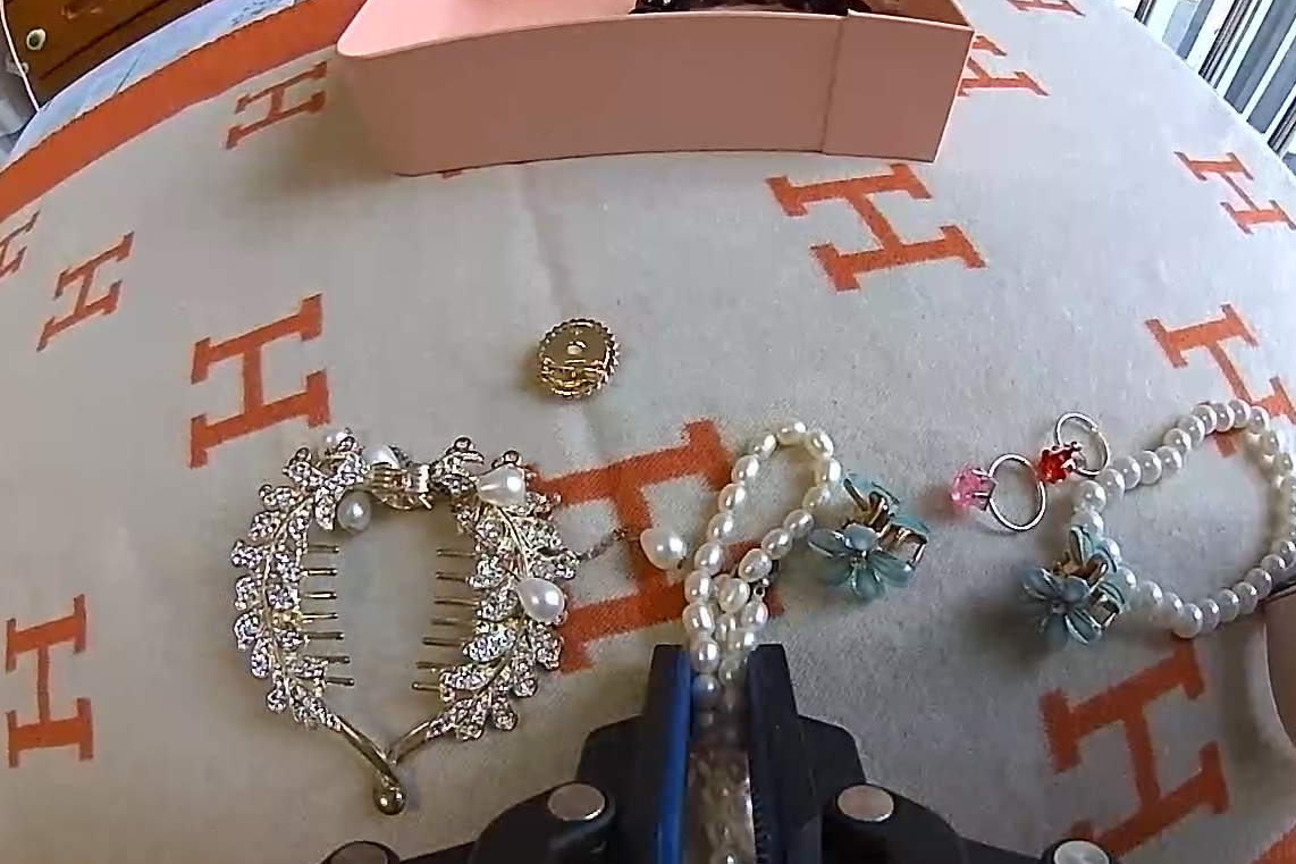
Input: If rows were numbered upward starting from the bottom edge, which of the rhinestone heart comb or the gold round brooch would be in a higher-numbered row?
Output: the gold round brooch
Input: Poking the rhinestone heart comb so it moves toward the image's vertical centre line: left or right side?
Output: left
